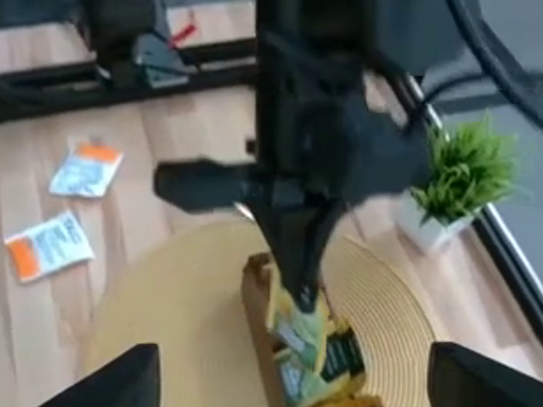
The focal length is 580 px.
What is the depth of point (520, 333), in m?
0.620
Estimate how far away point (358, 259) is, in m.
0.655
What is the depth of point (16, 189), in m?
0.676
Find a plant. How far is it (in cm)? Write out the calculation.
Pixel: (473, 154)
Opposite edges: (455, 130), (473, 213)
Size in the image = √((473 − 455)² + (213 − 130)²) = 85 px
Actual size ≈ 8.5 cm
Distance = focal length × actual size ÷ size in the image = 580 × 8.5 ÷ 85 = 58.0 cm
